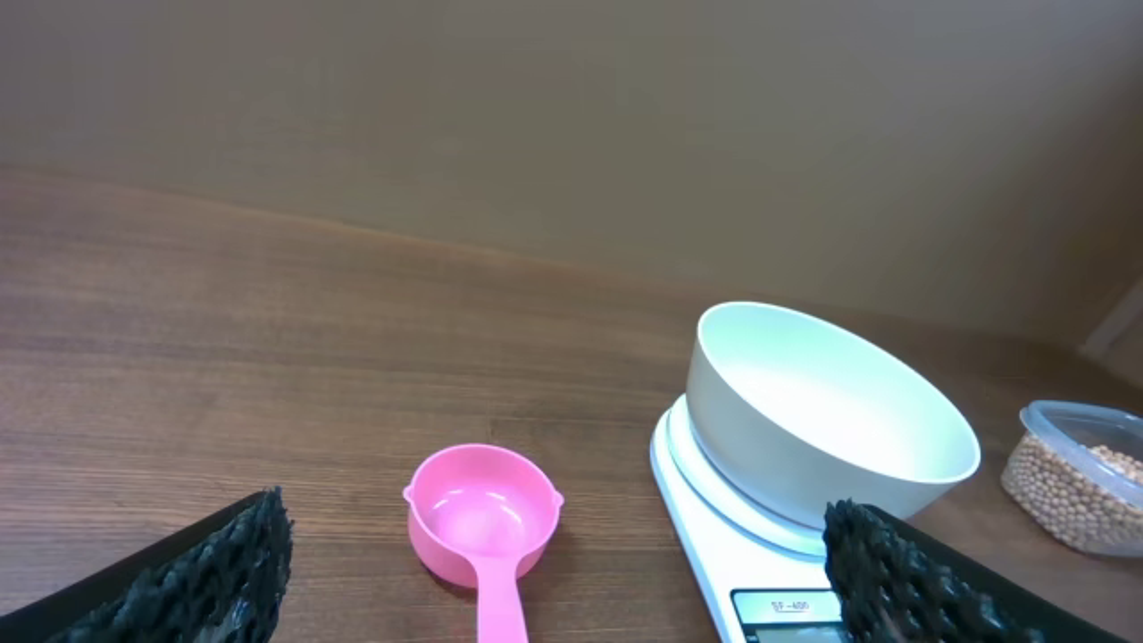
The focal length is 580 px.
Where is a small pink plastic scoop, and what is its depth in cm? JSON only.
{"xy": [486, 501], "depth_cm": 31.3}
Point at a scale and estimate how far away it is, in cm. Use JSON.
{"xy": [756, 554], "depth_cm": 31.3}
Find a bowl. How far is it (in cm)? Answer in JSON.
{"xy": [827, 427], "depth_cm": 40.6}
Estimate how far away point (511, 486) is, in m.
0.313
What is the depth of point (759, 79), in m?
0.583
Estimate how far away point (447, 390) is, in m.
0.398
